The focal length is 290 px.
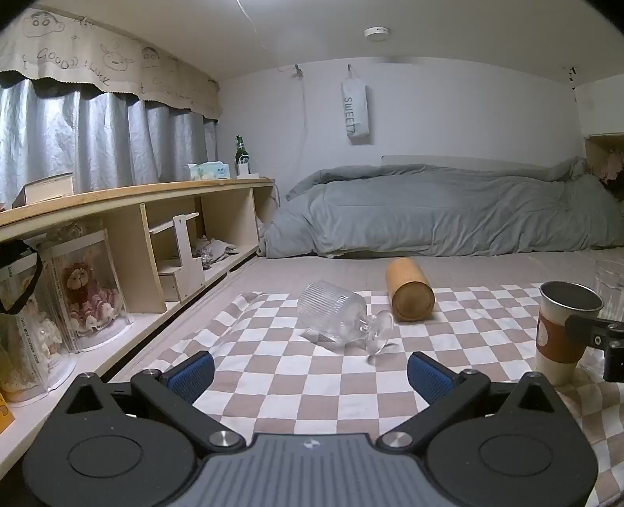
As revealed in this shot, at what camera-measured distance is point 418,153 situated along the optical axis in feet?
4.648

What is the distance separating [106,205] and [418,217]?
3.428 feet

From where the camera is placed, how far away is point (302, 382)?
318mm

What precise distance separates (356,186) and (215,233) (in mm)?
672

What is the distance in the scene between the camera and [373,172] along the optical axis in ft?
4.533

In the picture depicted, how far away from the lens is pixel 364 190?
1.236m

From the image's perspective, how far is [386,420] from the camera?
9.64 inches

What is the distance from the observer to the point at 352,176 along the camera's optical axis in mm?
1386

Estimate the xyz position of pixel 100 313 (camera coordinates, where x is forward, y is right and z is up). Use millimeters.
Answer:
(487, -444, -113)

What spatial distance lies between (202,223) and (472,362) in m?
1.244

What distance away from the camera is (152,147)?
0.997 meters

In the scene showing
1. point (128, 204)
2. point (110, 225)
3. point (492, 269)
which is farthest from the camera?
point (492, 269)

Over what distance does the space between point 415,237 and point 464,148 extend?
71.9 centimetres

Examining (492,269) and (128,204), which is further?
(492,269)

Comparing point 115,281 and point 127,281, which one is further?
point 127,281

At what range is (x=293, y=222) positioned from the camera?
3.796 feet

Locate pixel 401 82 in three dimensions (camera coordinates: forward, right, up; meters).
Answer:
(1.326, 0.471, 0.926)
